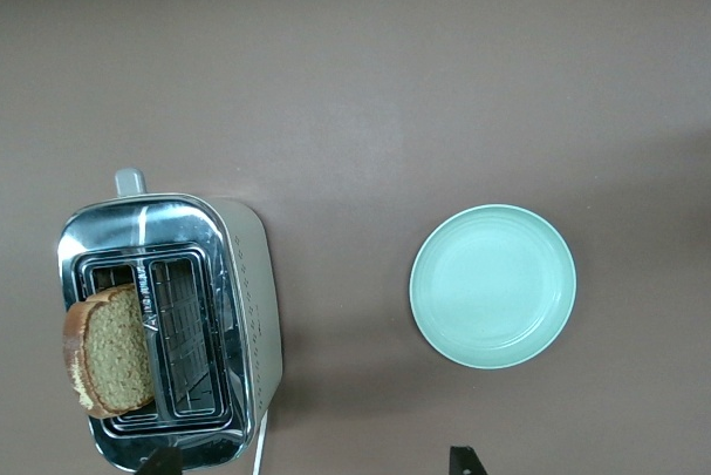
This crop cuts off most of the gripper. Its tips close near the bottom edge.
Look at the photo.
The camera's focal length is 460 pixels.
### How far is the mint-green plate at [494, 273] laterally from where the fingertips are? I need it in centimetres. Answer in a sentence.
To line the gripper up with the mint-green plate at [494, 273], it needs to move 19.2 cm to the right.

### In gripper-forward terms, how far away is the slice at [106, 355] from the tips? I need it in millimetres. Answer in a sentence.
Counting only the direction the gripper points, the slice at [106, 355] is ahead of the jaw tips by 203 mm.

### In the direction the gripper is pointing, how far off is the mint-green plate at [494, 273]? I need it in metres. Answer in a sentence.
The remaining forward travel before the fingers are even with the mint-green plate at [494, 273] is 0.397 m.

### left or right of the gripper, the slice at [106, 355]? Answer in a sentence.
To grasp the slice at [106, 355], the jaws have to slide left.

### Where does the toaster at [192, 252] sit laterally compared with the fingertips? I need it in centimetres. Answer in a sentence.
The sideways correction needed to align the end effector with the toaster at [192, 252] is 11.8 cm to the left.

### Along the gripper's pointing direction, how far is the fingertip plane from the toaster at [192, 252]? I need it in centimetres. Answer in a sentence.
Ignoring sideways offset, the toaster at [192, 252] is ahead of the fingertips along the gripper's pointing direction by 22.2 cm.

